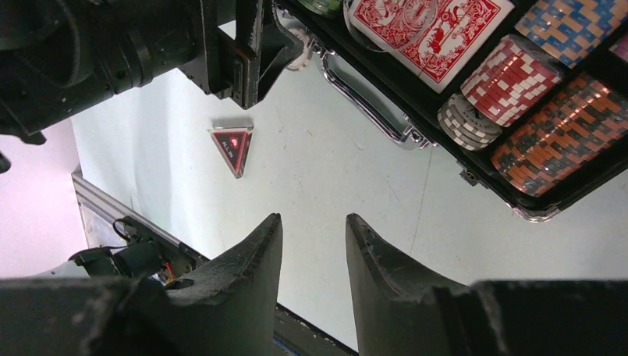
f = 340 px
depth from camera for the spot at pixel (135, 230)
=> 0.606 metres.
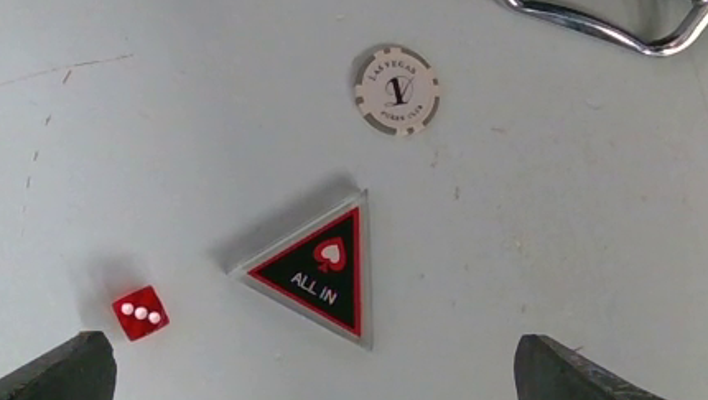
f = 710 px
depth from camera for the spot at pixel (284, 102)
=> 0.314 metres.
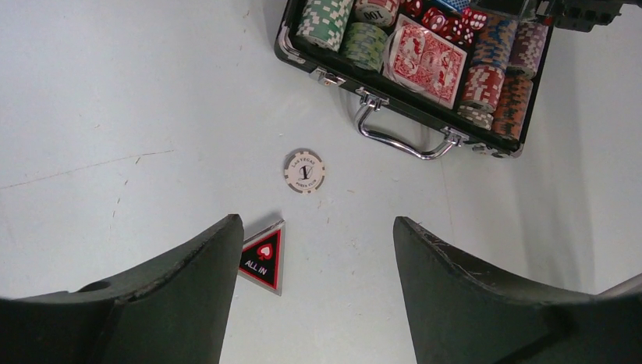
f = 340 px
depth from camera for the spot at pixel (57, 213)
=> 0.249 metres.
